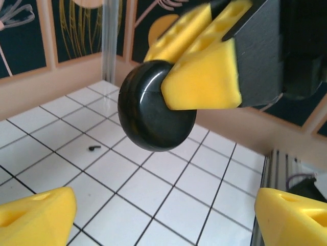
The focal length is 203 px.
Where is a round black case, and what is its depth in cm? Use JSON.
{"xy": [153, 105], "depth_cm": 9.9}
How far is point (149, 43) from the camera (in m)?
0.753
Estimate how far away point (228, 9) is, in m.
0.106
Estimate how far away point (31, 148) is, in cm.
50.7
